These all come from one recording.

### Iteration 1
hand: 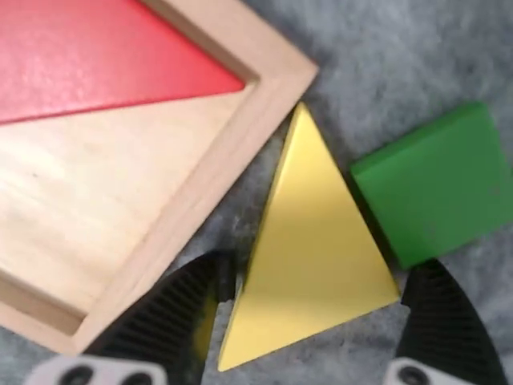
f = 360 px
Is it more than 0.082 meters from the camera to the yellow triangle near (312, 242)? Yep
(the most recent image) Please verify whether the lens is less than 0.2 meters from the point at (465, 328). Yep

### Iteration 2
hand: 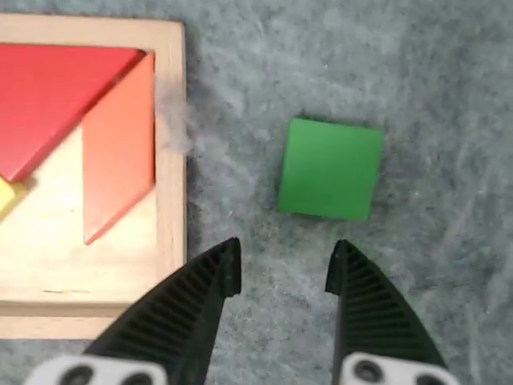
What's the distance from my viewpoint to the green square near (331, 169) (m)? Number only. 0.15
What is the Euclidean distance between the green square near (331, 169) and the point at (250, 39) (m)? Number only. 0.06
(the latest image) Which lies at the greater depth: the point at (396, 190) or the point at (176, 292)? point at (396, 190)
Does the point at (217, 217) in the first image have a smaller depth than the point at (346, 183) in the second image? Yep
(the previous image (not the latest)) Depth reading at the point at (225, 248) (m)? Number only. 0.12
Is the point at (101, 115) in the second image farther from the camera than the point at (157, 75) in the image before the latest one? Yep
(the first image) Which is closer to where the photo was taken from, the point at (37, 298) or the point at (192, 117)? point at (192, 117)
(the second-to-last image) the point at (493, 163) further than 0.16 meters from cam Nope
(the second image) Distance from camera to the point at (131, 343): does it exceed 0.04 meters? Yep
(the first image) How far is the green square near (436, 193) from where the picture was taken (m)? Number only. 0.10
